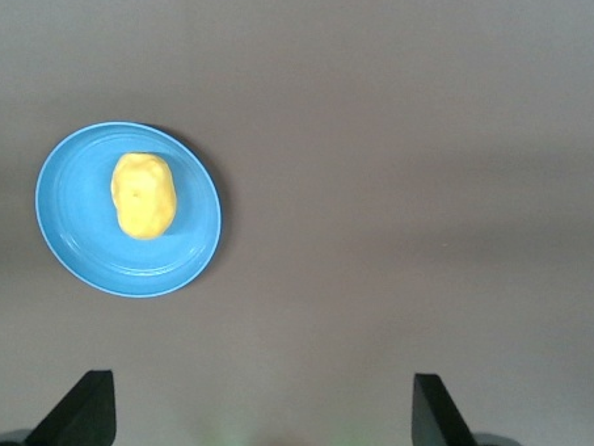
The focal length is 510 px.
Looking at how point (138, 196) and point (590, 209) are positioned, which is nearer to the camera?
point (138, 196)

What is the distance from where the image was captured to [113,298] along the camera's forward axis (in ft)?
1.98

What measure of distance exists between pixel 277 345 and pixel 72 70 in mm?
381

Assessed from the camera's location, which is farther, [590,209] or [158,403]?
[158,403]

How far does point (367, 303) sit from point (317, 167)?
17.2 centimetres

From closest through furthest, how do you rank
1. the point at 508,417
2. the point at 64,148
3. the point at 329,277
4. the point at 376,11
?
the point at 376,11 < the point at 64,148 < the point at 329,277 < the point at 508,417

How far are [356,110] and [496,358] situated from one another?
34.4cm

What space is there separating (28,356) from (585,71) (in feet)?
2.33

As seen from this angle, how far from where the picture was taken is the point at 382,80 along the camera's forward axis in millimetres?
507

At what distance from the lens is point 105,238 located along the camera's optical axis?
572mm

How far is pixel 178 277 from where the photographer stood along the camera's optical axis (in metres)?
0.57

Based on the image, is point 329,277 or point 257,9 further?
point 329,277

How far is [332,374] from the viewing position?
2.057 ft

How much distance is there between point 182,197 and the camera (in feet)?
1.80

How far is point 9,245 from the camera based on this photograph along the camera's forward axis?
0.58m

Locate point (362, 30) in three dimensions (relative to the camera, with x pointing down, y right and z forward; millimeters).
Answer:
(-189, 65, 491)

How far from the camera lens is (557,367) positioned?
0.61 metres

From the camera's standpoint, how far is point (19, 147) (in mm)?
544

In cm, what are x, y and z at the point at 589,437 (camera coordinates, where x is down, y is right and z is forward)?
(27.2, 37.1, 64.7)

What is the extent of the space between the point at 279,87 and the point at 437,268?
0.27 metres

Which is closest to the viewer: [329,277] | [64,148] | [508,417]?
[64,148]

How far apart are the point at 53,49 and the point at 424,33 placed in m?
0.37

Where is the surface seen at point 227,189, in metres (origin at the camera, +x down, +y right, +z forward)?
(-0.037, -0.075, 0.552)
